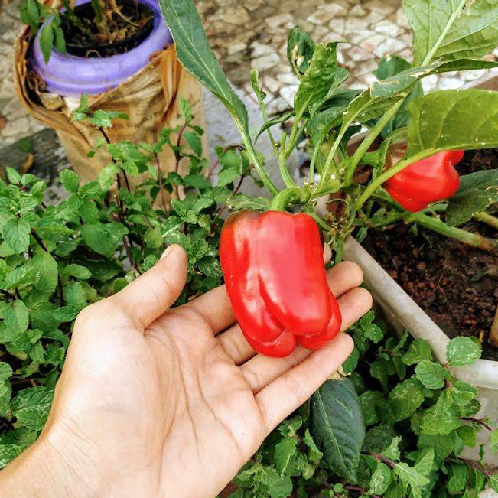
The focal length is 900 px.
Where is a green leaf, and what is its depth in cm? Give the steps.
Pixel: (338, 426)
Endpoints: (331, 379), (346, 479)
Size in the image = sqrt((346 - 331)^2 + (479 - 379)^2) = 101 px
Actual size: about 6.8 cm
Distance from the camera = focal length * actual size / size in the image = 900 * 6.8 / 101 = 60.6 cm
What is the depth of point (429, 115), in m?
0.53
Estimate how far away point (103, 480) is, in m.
0.56
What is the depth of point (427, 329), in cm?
62.8
